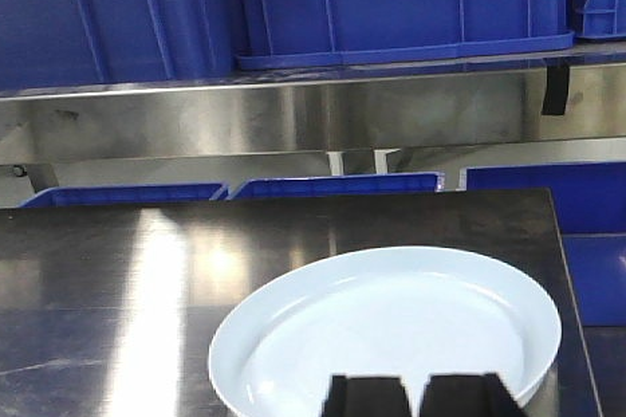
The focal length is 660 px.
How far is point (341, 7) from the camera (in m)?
0.689
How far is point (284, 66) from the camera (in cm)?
70.1
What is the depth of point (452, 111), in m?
0.541
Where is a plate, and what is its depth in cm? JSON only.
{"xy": [410, 314], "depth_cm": 39.7}
